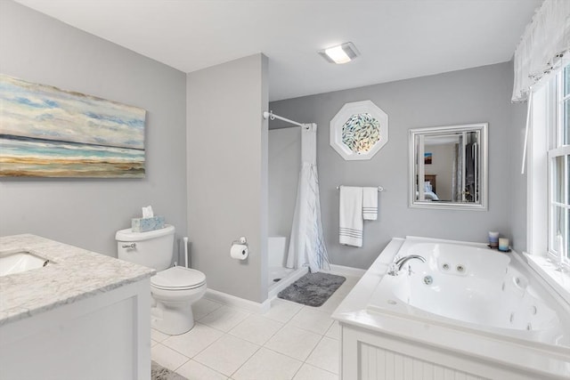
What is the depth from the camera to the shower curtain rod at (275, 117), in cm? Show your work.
Edge pixels: (263, 113), (311, 126)
Physical span across the view ≈ 43.4 cm
Span in pixels = √((311 - 263)² + (126 - 113)²) = 50 px
Focal length ≈ 270 px
Distance = focal length · physical span / span in pixels = 270 · 43.4 / 50 = 234.4 cm
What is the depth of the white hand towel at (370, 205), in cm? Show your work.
Edge pixels: (370, 187), (369, 220)
Physical span across the view ≈ 37.0 cm
Span in pixels = √((370 - 369)² + (220 - 187)²) = 33 px
Distance = focal length · physical span / span in pixels = 270 · 37.0 / 33 = 302.7 cm
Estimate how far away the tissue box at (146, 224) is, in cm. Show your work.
Edge pixels: (131, 225), (164, 223)
Physical span across the view ≈ 26.7 cm
Span in pixels = √((164 - 131)² + (225 - 223)²) = 33 px
Distance = focal length · physical span / span in pixels = 270 · 26.7 / 33 = 218.5 cm
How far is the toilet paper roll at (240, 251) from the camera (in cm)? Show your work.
Edge pixels: (229, 252), (248, 252)
Physical span across the view ≈ 16.3 cm
Span in pixels = 248 - 229 = 19 px
Distance = focal length · physical span / span in pixels = 270 · 16.3 / 19 = 231.6 cm
